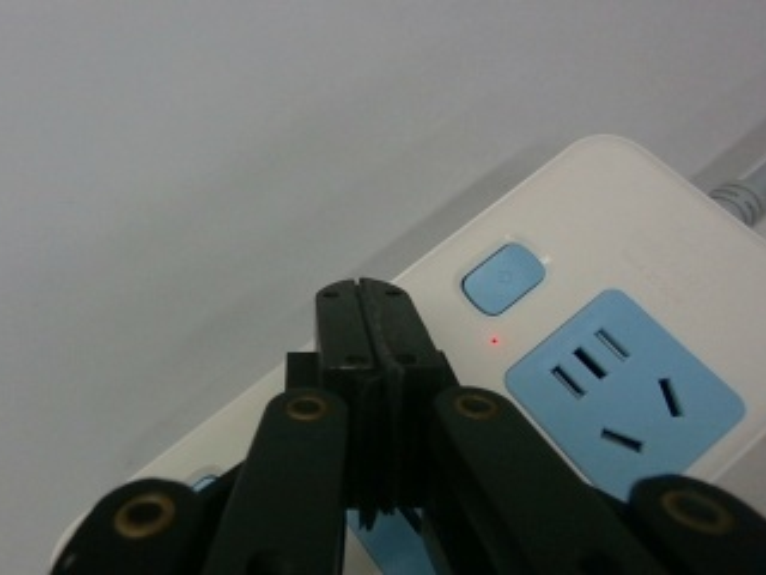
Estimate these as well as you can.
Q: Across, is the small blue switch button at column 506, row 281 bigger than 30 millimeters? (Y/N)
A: N.
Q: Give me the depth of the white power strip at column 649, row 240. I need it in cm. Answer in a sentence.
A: The depth of the white power strip at column 649, row 240 is 12.0 centimeters.
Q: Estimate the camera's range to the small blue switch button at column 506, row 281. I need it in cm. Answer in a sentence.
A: Looking through the camera, the small blue switch button at column 506, row 281 is about 11.9 centimeters away.
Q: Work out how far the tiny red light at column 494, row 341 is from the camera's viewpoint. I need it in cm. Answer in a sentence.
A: The camera is separated from the tiny red light at column 494, row 341 by 11.4 centimeters.
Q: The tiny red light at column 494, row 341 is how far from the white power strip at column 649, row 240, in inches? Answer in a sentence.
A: The straight-line distance between the white power strip at column 649, row 240 and the tiny red light at column 494, row 341 is 1.8 inches.
